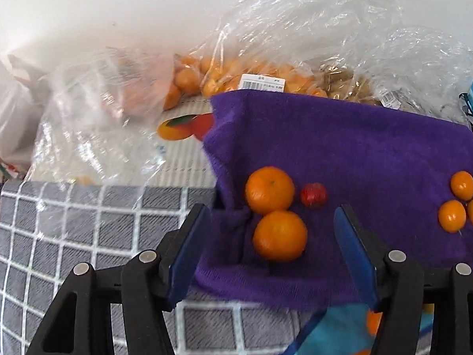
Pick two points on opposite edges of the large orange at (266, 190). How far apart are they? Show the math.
Actual size ≈ 4.0 cm
Edges: (245, 195), (293, 184)
Size in the image = sqrt((293 - 245)^2 + (195 - 184)^2) = 49 px
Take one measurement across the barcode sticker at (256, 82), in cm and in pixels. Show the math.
Actual size ≈ 5.5 cm
Edges: (240, 81), (284, 84)
Size in the image = sqrt((284 - 240)^2 + (84 - 81)^2) = 44 px
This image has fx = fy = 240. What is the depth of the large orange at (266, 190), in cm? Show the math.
Distance from the camera = focal length * actual size / size in the image = 240 * 4.0 / 49 = 19.6 cm
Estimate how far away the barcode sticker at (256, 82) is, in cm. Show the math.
Distance from the camera = focal length * actual size / size in the image = 240 * 5.5 / 44 = 30.0 cm
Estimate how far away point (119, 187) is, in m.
0.194
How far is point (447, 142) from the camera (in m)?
0.270
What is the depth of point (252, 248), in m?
0.174
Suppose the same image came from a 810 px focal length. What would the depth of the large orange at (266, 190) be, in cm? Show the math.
Distance from the camera = focal length * actual size / size in the image = 810 * 4.0 / 49 = 66.1 cm
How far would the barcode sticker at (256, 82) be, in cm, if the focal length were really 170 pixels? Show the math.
Distance from the camera = focal length * actual size / size in the image = 170 * 5.5 / 44 = 21.2 cm
